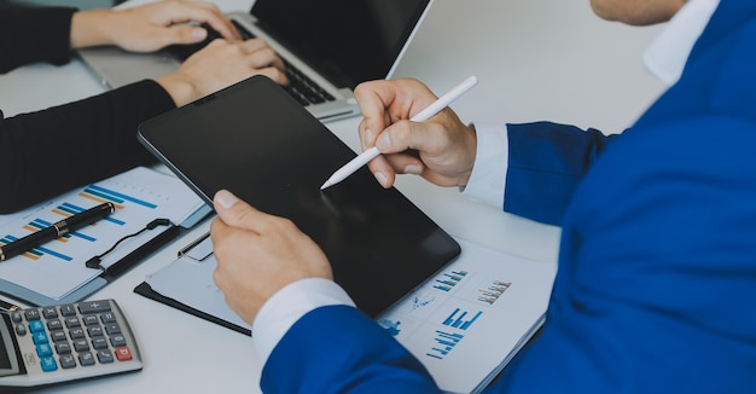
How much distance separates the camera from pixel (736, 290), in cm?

That's 89.6 centimetres.

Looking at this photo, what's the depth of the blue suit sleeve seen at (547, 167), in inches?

It's about 52.2 inches away.

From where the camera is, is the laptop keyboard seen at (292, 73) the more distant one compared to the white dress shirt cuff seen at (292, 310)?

Yes

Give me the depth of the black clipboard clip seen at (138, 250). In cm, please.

123.1 centimetres or so.

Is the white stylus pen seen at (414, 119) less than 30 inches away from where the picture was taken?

No

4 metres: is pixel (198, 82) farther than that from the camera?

No

